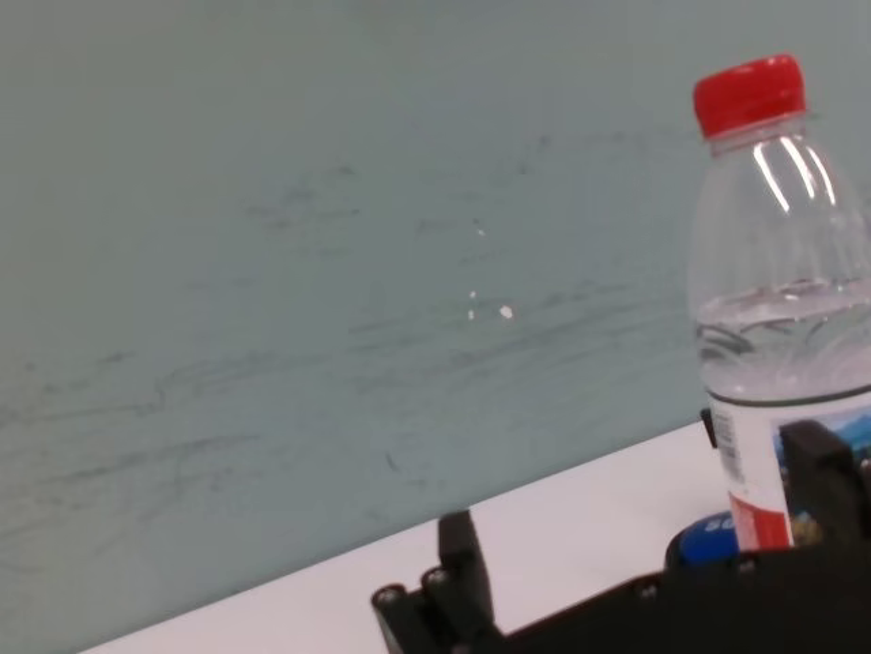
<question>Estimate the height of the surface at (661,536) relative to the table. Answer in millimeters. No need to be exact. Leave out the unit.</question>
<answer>0</answer>
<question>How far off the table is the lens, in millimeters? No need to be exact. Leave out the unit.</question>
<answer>220</answer>
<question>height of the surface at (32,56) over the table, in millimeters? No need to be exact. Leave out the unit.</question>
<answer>332</answer>
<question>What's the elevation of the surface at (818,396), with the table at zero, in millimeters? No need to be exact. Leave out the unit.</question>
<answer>135</answer>
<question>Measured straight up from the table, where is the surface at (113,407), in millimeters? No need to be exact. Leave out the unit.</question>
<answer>133</answer>
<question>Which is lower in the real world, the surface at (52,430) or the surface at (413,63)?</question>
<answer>surface at (52,430)</answer>
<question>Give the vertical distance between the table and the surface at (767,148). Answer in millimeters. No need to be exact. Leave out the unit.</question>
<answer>207</answer>
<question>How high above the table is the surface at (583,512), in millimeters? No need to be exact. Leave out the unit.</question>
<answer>0</answer>
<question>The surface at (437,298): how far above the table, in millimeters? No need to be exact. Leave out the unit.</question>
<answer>144</answer>
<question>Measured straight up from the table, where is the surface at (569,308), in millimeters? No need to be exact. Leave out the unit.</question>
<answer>112</answer>
